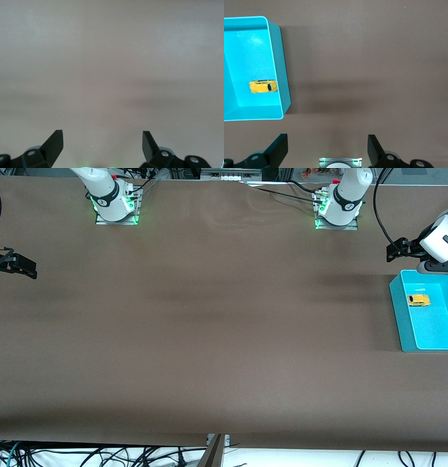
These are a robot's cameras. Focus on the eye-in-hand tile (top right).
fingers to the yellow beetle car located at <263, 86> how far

42.0 cm.

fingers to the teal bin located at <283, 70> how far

38.3 cm.

